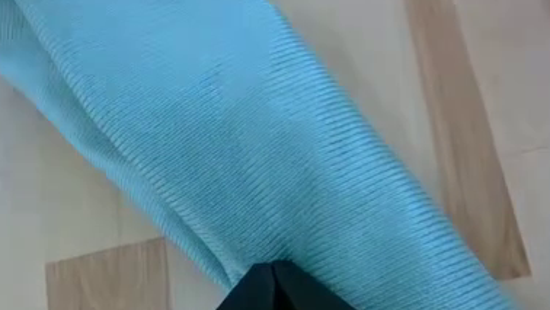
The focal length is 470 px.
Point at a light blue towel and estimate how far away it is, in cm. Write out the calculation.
Pixel: (172, 74)
Edges: (153, 218), (310, 54)
Span in the image = √((310 - 153)² + (218 - 54)²) = 227 px
True span ≈ 6.1 cm
Depth = focal length × true span / span in the image = 470 × 6.1 / 227 = 12.6 cm
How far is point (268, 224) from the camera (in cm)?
11.7
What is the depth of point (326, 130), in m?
0.115
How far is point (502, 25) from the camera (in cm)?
10.6
